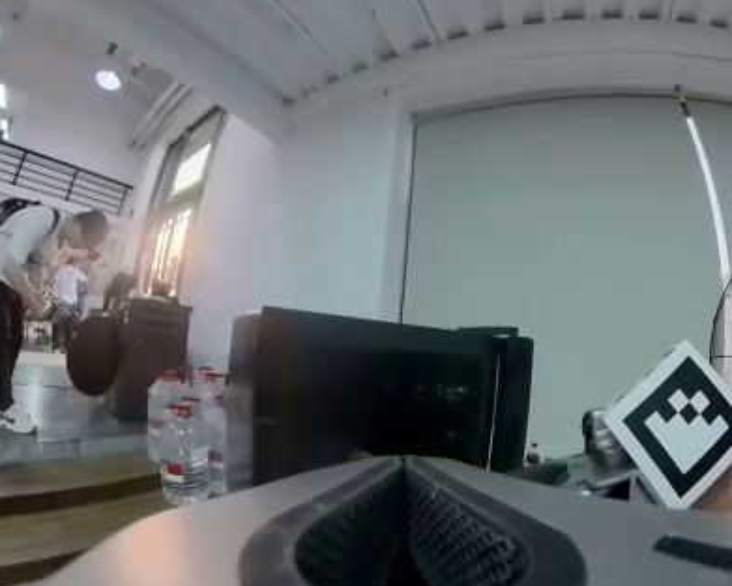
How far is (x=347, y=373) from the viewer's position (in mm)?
634

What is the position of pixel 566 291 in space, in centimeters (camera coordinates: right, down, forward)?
(106.8, -2.9, 130.3)

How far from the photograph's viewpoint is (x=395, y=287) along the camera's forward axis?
175.3 cm

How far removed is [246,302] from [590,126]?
2811 mm

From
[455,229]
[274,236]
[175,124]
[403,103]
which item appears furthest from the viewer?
[175,124]

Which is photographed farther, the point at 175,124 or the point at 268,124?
the point at 175,124

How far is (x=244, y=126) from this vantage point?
10.175 feet

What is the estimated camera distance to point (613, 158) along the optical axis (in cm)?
125.1

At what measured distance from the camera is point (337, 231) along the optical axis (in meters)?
1.888

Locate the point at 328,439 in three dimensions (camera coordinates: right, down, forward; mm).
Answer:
(-92, 334, 605)

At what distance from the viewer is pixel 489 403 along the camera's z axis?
44.0 centimetres

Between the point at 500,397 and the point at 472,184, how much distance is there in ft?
5.315

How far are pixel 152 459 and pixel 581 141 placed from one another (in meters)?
3.316

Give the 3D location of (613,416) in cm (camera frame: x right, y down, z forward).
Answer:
(12.3, 6.1, 10.3)

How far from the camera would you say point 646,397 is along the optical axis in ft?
0.312

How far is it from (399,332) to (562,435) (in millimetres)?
1444

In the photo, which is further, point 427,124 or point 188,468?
point 427,124

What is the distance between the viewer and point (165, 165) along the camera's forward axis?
20.431 ft

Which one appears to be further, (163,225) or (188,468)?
(163,225)

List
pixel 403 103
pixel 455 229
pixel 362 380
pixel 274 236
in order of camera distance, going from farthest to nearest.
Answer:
pixel 274 236 > pixel 403 103 > pixel 455 229 > pixel 362 380

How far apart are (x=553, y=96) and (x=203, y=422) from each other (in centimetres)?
300.7

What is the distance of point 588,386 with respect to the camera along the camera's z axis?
115.0 cm

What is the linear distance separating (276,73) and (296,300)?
6.447 ft
